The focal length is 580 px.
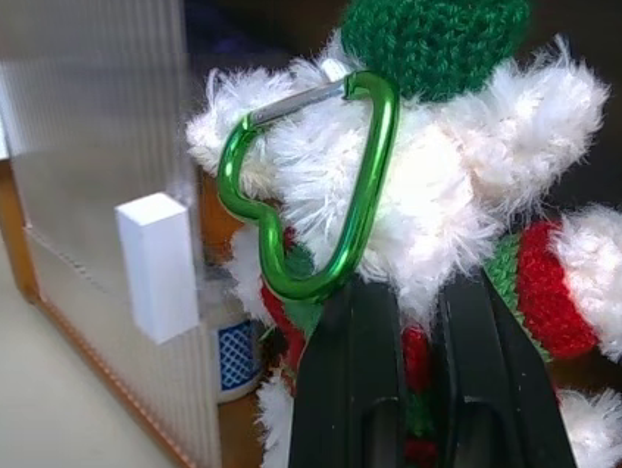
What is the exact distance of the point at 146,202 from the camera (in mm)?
232

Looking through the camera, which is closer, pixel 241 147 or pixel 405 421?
pixel 405 421

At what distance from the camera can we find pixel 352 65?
102mm

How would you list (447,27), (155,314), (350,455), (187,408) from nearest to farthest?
(350,455) < (447,27) < (155,314) < (187,408)

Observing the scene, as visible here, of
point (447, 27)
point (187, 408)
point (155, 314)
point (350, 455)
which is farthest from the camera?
point (187, 408)

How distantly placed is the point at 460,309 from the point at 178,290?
17.7 cm

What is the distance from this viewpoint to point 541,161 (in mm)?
95

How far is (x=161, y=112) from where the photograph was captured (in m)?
0.227

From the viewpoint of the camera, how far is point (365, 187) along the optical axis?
0.290 feet

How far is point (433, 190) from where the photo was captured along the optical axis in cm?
9.2

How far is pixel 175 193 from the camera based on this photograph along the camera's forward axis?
0.780ft

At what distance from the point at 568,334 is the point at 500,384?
3.4cm

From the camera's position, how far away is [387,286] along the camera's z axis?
0.089m

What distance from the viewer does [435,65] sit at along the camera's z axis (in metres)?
0.091

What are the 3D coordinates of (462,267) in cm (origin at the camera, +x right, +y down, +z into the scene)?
(2.5, 0.5, 9.2)

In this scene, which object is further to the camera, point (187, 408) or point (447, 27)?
point (187, 408)

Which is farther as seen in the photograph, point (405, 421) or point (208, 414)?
point (208, 414)

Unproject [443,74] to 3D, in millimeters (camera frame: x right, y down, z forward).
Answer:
(21, -26, 91)

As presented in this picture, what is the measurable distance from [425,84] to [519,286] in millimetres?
38

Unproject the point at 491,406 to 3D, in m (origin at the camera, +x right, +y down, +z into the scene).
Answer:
(0.022, 0.021, 0.070)

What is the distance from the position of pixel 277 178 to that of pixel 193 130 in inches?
1.01

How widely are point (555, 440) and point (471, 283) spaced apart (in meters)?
0.029
